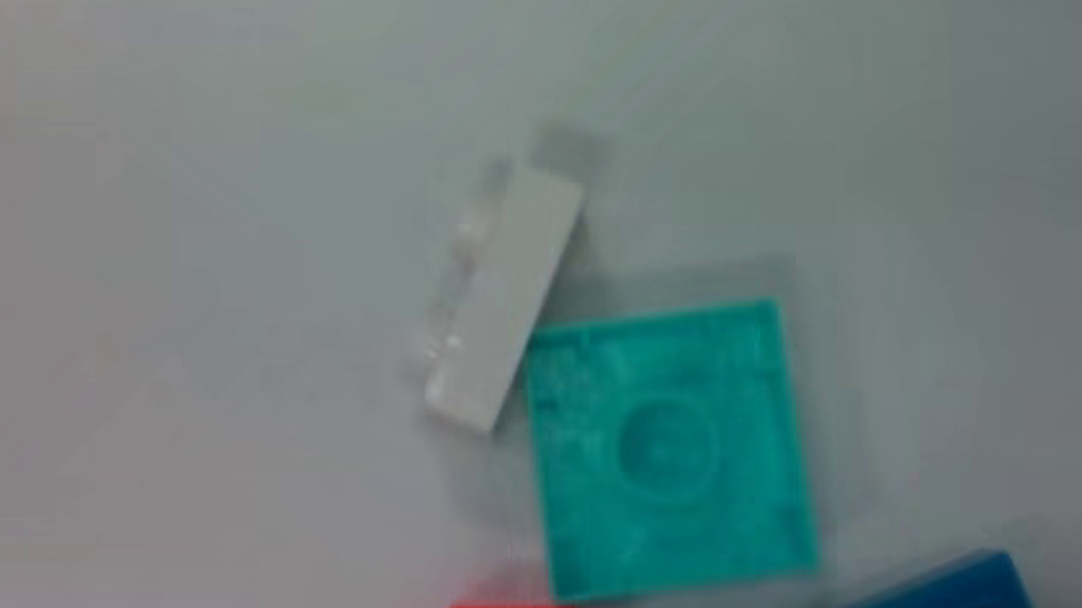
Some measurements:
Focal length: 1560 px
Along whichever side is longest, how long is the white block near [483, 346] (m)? 0.032
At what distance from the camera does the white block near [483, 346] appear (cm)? 18.4
